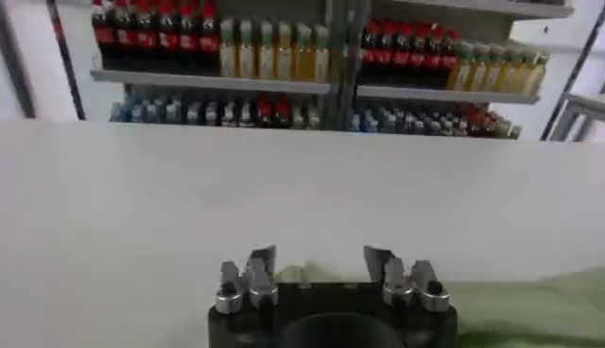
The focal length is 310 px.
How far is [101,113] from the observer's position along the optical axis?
160.8 centimetres

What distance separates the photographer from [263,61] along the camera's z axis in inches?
47.25

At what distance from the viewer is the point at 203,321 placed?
236mm

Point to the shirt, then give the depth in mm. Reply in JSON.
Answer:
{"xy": [529, 304], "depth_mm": 271}

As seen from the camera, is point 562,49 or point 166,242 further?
point 562,49

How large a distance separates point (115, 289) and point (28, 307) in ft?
0.185

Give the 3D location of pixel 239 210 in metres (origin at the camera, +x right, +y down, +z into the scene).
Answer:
(-0.074, 0.037, 0.362)

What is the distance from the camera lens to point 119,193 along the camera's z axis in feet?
1.204

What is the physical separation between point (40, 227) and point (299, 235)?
10.14 inches

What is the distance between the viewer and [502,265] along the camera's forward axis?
12.63 inches

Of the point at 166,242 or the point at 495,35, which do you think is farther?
the point at 495,35

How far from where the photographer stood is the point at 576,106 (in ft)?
4.057

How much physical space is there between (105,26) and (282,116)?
0.693m

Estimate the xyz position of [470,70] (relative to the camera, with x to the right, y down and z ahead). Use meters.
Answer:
(0.713, -0.460, 1.325)

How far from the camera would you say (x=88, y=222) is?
12.52 inches

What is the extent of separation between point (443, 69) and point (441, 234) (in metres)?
1.179

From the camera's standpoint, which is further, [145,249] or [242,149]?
[242,149]

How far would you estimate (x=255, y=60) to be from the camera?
1.207 metres
